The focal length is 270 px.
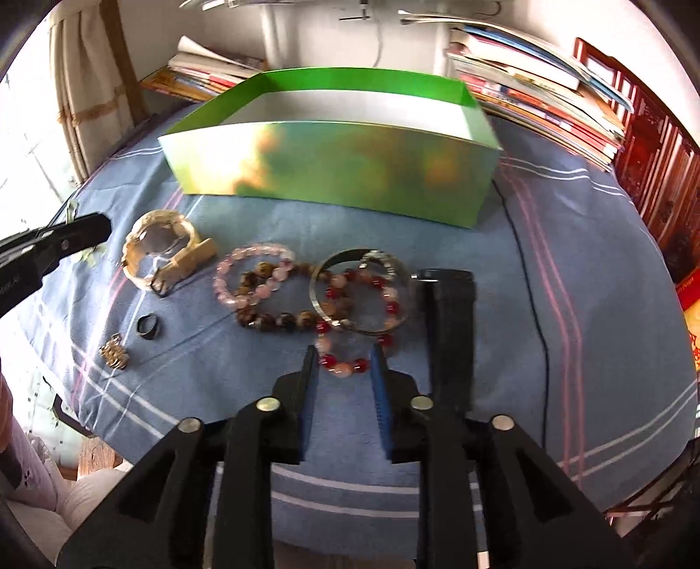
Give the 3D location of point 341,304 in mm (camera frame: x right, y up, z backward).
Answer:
(-3, -12, -155)

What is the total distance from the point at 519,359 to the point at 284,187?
0.21 metres

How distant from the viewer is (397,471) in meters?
0.11

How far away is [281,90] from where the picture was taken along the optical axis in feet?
0.98

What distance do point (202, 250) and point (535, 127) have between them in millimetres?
474

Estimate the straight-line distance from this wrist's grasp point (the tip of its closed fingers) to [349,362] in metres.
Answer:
0.01

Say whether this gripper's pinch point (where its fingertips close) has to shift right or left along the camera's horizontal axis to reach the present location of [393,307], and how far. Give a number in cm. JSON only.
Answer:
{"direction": "right", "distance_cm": 2.7}

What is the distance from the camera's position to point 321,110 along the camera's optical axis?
315 mm

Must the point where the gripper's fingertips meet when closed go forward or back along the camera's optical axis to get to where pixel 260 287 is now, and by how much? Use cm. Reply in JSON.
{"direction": "forward", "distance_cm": 2.7}

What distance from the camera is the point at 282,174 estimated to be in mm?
193

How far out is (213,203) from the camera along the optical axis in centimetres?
22.5

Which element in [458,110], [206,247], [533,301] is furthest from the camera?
[458,110]

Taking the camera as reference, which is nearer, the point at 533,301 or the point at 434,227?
the point at 533,301

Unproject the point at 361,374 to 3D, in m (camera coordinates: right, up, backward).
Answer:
(0.008, -0.048, -0.138)

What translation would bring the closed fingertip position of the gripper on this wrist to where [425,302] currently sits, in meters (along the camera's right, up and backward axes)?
(0.044, 0.026, -0.020)

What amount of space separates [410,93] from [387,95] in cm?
3.0

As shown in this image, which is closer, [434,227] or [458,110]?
[434,227]

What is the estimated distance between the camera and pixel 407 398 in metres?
0.08

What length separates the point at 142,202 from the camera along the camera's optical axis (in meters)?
0.24

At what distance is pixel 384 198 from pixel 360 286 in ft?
0.23

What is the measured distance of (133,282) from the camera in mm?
177

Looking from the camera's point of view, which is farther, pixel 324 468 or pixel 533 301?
pixel 533 301

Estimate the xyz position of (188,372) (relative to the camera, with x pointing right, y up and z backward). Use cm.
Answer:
(-9.6, -5.4, -13.9)

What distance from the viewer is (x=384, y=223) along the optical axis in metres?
0.20

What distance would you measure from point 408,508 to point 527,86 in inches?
18.57

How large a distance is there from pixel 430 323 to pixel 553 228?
0.572ft

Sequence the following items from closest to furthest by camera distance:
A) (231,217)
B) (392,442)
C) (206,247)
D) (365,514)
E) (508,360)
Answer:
(392,442)
(365,514)
(508,360)
(206,247)
(231,217)
